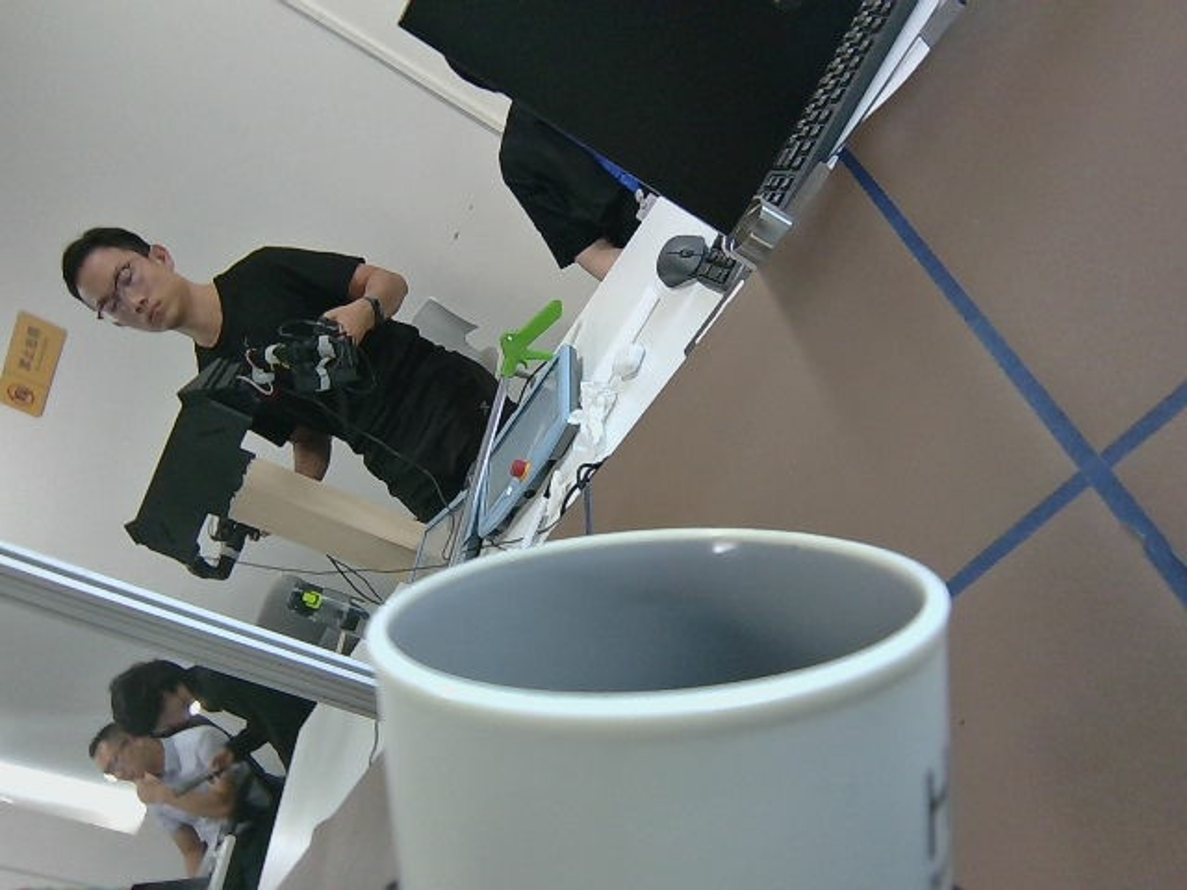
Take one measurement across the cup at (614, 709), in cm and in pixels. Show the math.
Physical size ~ 7.5 cm
Edges: (379, 709), (946, 709)
Apparent size = 946 - 379 = 567 px
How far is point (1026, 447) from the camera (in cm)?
40.8
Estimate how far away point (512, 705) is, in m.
0.098
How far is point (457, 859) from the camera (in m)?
0.104
